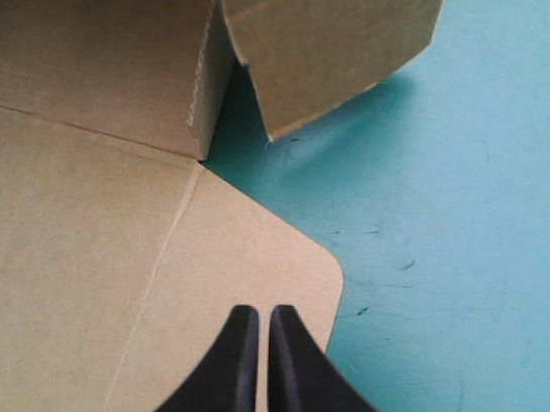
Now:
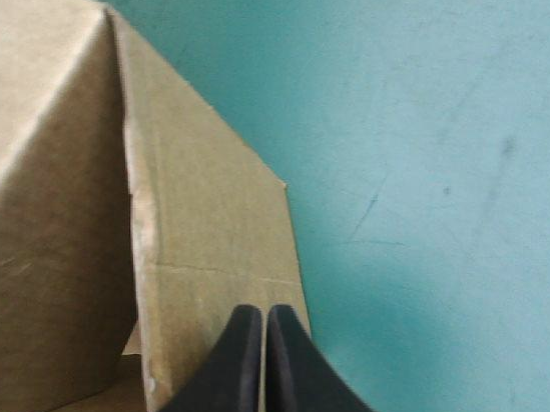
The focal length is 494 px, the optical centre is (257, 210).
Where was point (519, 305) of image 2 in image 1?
[480, 76]
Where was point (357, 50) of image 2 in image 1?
out of view
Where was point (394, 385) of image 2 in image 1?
[380, 163]
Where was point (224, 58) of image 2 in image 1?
out of view
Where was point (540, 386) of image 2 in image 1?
[510, 138]
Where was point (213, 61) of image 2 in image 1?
out of view
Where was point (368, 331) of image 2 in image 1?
[350, 122]
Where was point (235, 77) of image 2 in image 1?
out of view
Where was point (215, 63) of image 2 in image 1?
out of view
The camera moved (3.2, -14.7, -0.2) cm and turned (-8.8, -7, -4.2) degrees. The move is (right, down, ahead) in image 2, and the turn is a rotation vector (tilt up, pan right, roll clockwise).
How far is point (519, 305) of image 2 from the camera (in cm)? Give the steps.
In image 1: (480, 76)
Lens distortion: small
Corrected for the turn = (480, 76) rotated by (8.8, 7, 4.2) degrees = (586, -1)
Parallax in y = -1 - 305 = -306 px
Pixels from centre = -1 - 210 = -211 px
Depth = (focal length * move down - pixels from centre * move ahead) / parallax = (494 * (-14.7) - (-211) * (-0.2)) / (-306) = (-7261.8 - 42.2) / (-306) = -7304 / (-306) = 23.9 cm
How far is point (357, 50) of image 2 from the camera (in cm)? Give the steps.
In image 1: out of view, so can't triangulate
Depth ~ 27.7 cm
